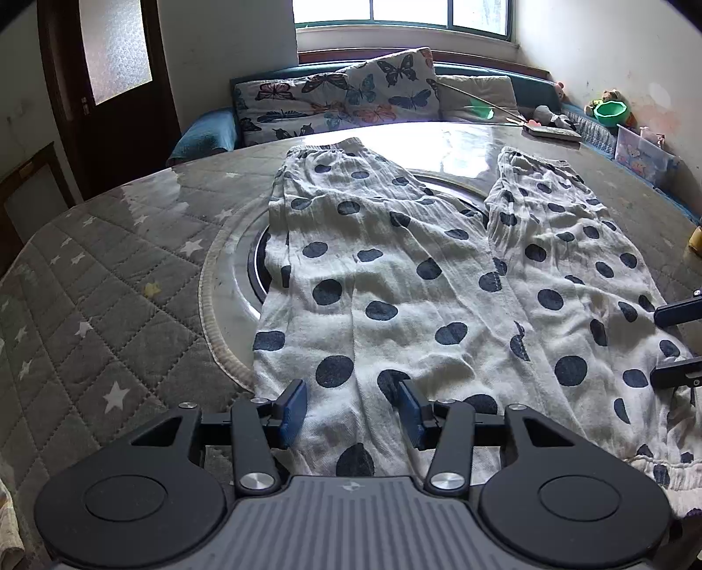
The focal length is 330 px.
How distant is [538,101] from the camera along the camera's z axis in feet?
5.52

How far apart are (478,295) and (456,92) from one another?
186.1cm

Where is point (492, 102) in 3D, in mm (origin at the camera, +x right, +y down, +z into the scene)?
(832, -1244, 1545)

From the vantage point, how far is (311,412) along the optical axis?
0.480 ft

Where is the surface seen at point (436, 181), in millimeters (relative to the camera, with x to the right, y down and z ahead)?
(97, -150, 354)

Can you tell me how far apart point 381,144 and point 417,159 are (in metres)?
0.08

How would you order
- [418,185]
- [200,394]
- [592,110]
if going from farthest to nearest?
[592,110], [418,185], [200,394]

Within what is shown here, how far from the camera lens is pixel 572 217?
11.08 inches

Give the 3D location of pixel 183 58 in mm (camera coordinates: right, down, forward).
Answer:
(-960, -1412, 1230)

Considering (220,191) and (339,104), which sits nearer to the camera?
(220,191)

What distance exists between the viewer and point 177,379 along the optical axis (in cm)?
17.9

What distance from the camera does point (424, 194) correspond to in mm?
322

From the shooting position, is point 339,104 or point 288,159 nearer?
point 288,159

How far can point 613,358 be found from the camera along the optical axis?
6.51 inches

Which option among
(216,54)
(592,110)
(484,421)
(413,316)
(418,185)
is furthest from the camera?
(592,110)

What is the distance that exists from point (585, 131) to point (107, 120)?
317.6cm

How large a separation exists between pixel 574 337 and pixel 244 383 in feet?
0.67

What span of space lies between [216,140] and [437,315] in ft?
3.83

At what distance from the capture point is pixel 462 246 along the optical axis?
0.798 ft

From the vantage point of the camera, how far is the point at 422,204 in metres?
0.29

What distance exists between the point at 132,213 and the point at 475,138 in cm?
54.6

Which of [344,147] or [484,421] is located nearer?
[484,421]

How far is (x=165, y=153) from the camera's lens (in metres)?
1.66
